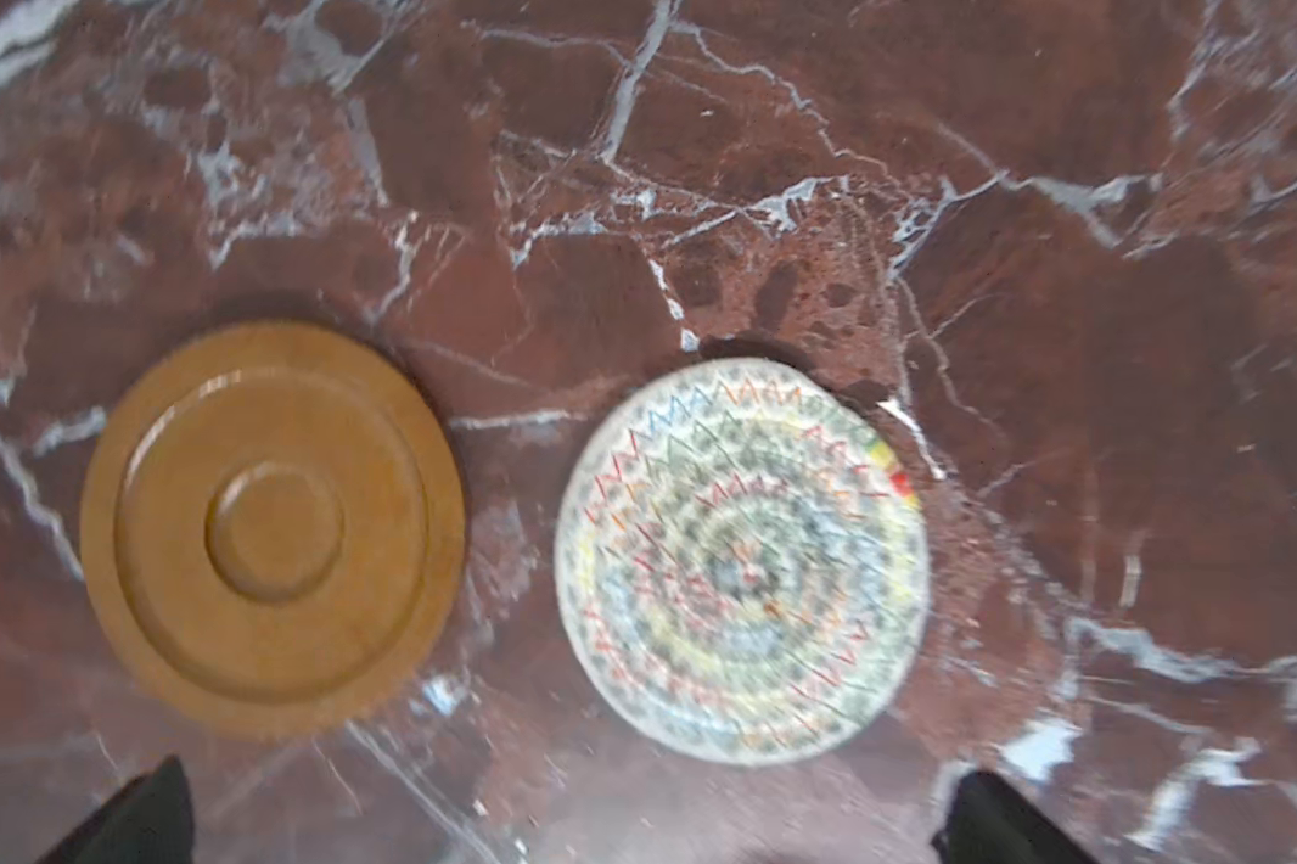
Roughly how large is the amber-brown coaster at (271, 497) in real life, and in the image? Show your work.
Real size: about 10.9 cm
Edges: (80, 529), (462, 529)
Apparent size = 462 - 80 = 382 px
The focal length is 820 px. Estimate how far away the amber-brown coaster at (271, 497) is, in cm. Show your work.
Distance from the camera = focal length * real size / apparent size = 820 * 10.9 / 382 = 23.4 cm
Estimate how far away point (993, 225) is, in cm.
23.8
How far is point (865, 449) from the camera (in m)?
0.23
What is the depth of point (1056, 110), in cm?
23.8
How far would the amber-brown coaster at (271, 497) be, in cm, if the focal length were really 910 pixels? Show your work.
Distance from the camera = focal length * real size / apparent size = 910 * 10.9 / 382 = 26.0 cm
